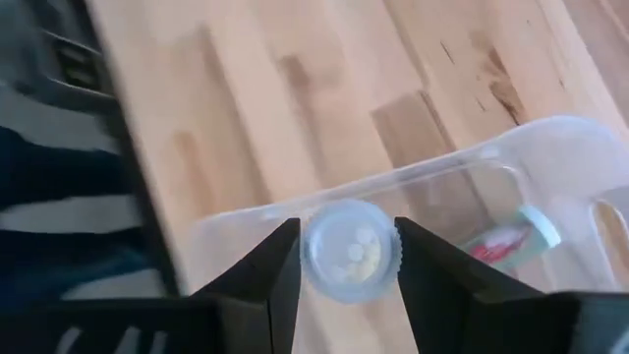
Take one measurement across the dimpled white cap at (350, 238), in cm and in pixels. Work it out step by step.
Physical size ~ 3.0 cm
Edge pixels: (350, 200), (350, 302)
Apparent size = 302 - 200 = 102 px
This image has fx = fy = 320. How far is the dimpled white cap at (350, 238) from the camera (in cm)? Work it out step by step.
Depth = focal length * physical size / apparent size = 320 * 3.0 / 102 = 9.4 cm
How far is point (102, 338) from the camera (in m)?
0.036
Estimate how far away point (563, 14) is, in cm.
19.1
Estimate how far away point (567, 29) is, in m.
0.190
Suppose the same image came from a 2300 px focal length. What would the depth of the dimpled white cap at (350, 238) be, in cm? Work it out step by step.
Depth = focal length * physical size / apparent size = 2300 * 3.0 / 102 = 67.6 cm
